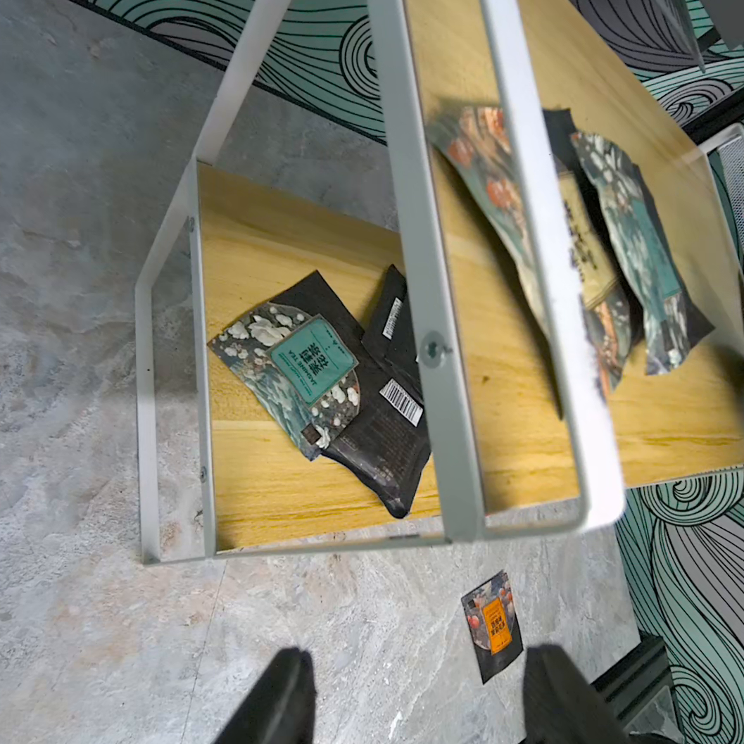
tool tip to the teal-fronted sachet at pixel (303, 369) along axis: 0.18 m
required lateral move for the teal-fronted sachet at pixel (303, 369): Left
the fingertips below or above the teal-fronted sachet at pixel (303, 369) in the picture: Below
